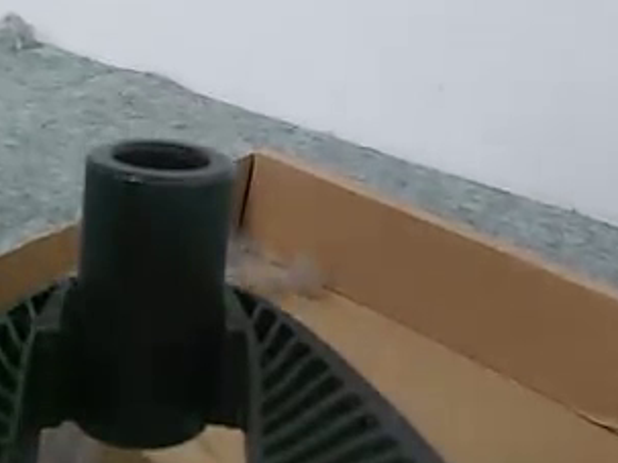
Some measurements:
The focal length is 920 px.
Estimate the camera's range to the box near (508, 298). [inches] Round it. Digits only. Answer: 12
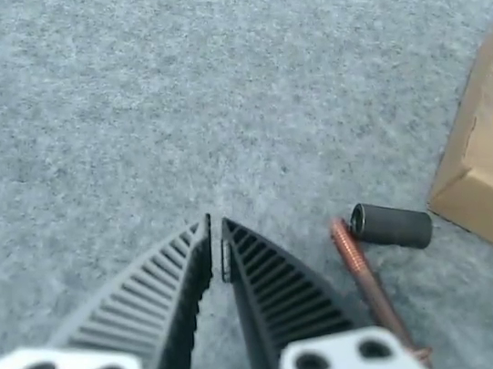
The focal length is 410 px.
Estimate the camera's range to the bare sleeve near (392, 226). [inches] Round it. Digits only. Answer: 8
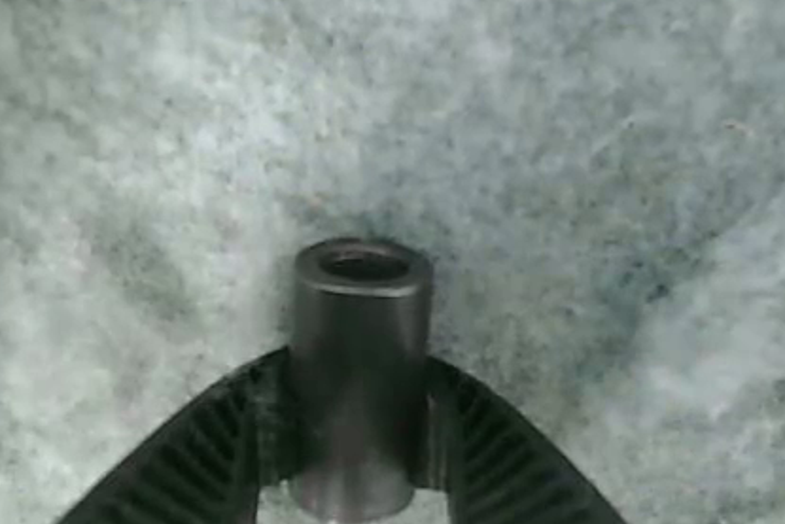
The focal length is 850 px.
Estimate the camera's range to the short black cylindrical sleeve near (360, 313). [inches] Round it. Digits only. Answer: 4
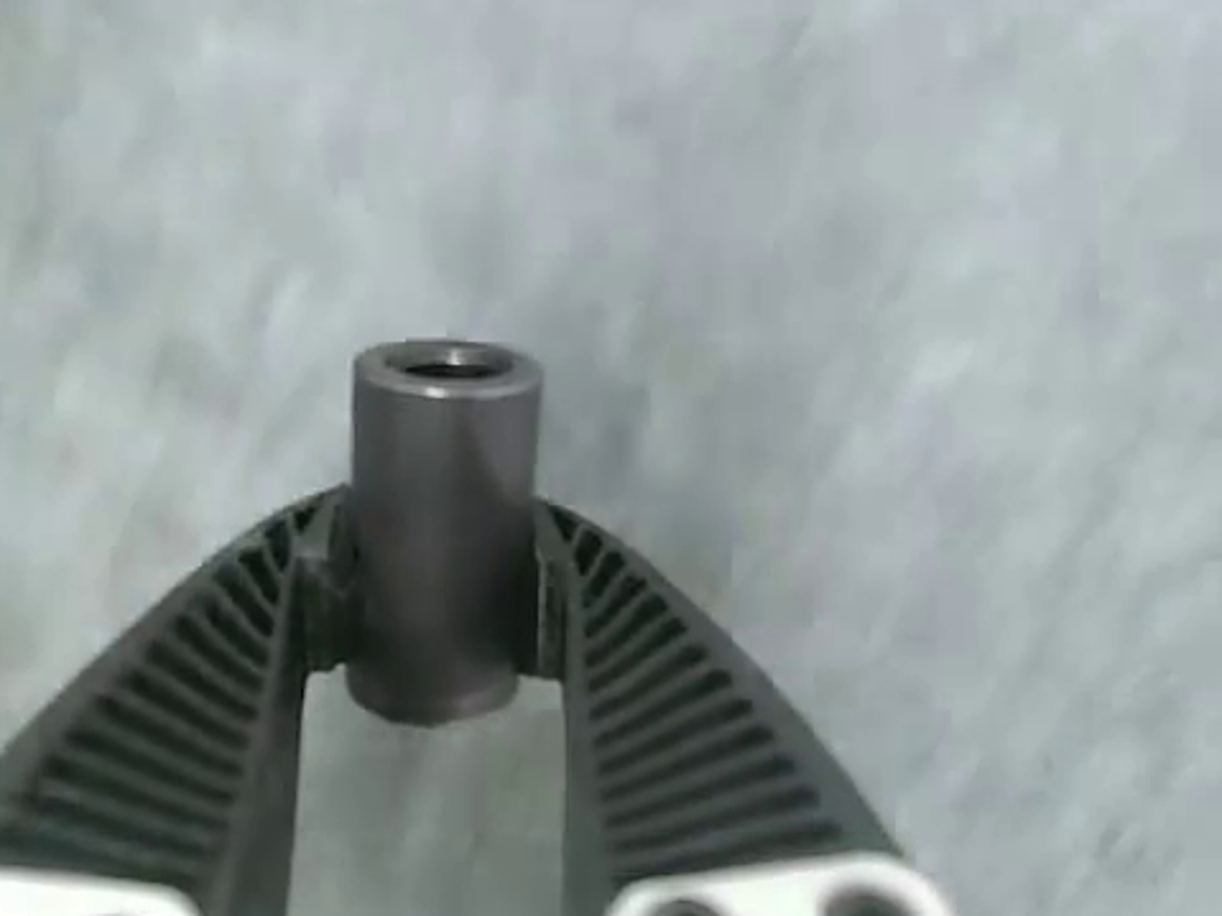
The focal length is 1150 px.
Estimate the camera's range to the dark metal sleeve near (442, 458). [inches] Round it. Digits only. Answer: 4
